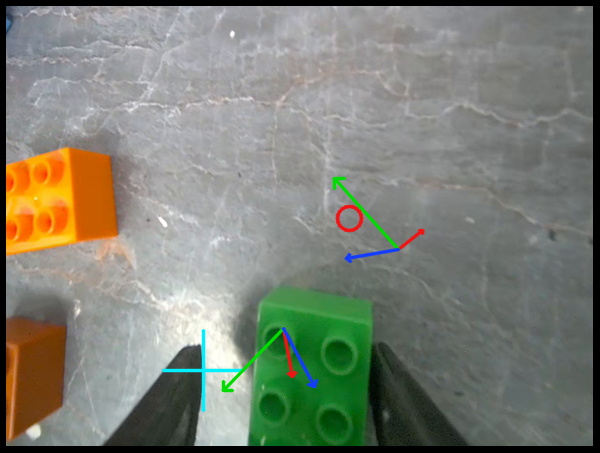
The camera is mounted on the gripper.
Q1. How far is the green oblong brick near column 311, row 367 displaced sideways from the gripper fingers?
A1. right 0.7 cm

